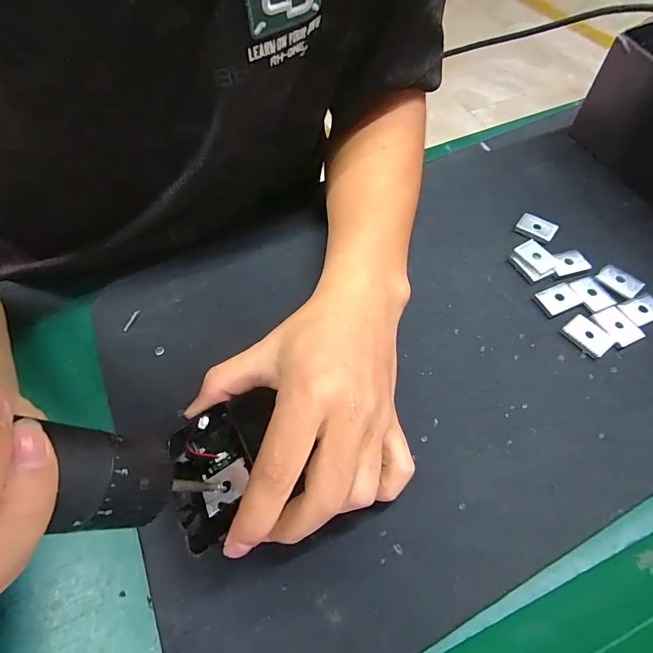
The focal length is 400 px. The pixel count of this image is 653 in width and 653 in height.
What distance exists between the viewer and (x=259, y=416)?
22.1 cm

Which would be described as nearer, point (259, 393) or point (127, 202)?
point (259, 393)

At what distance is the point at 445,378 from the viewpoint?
0.860ft

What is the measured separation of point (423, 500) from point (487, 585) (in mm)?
49

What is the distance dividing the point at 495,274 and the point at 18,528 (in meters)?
0.304

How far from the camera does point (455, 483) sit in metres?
0.227

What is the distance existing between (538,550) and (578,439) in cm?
7.0

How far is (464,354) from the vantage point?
0.272m

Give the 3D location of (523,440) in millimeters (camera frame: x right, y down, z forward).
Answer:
(118, 68, 238)

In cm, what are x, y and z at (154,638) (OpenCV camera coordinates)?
(-8.6, 15.5, 19.7)

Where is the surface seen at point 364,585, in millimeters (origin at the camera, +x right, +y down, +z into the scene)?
(20, 132, 203)

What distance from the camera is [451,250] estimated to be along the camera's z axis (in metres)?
0.321

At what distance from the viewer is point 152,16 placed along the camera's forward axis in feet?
0.582

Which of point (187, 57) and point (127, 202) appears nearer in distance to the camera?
point (187, 57)

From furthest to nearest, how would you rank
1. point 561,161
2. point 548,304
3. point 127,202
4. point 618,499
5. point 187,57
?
1. point 561,161
2. point 548,304
3. point 127,202
4. point 618,499
5. point 187,57

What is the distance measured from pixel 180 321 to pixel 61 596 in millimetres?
173

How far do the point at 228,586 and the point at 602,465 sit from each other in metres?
0.219

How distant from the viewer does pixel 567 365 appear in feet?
0.860

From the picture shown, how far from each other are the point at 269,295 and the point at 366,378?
131 millimetres

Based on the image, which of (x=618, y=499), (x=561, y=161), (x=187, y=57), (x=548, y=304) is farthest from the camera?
(x=561, y=161)

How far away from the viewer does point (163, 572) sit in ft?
0.693

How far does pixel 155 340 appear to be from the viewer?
0.287m

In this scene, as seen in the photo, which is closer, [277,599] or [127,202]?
[277,599]
